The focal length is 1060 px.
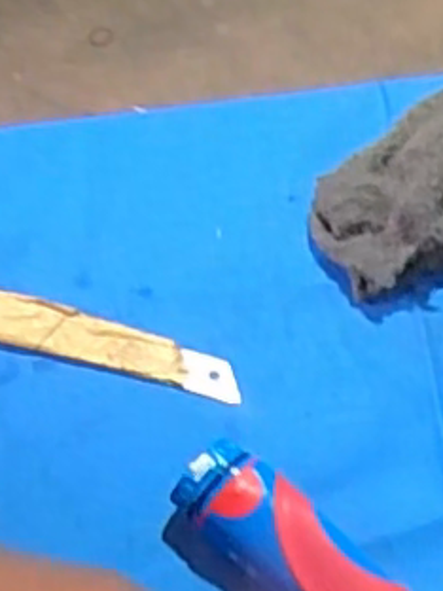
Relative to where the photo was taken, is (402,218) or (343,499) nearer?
(343,499)

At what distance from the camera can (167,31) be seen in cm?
144.2

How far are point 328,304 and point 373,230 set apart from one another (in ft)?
0.121

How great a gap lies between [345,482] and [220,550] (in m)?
0.061

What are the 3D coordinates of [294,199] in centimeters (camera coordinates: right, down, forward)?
(3.2, -4.1, 48.1)

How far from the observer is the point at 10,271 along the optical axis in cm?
45.4

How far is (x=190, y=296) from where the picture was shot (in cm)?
45.9

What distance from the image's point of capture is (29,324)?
1.441ft

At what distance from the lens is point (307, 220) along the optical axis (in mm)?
474

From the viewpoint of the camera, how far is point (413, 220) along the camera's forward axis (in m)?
0.447

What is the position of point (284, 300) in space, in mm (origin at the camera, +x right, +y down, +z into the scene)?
(27, 3, 460)

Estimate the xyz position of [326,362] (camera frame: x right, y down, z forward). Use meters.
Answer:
(0.044, 0.028, 0.442)

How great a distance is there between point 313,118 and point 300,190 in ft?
0.145

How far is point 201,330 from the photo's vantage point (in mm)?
452

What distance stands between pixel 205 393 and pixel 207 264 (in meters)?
0.063

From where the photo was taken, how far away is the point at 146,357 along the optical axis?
0.435 m

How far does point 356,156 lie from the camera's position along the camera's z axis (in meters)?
0.482

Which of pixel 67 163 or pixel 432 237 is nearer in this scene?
pixel 432 237

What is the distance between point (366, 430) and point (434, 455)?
0.029m

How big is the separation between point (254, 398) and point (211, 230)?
0.084 meters
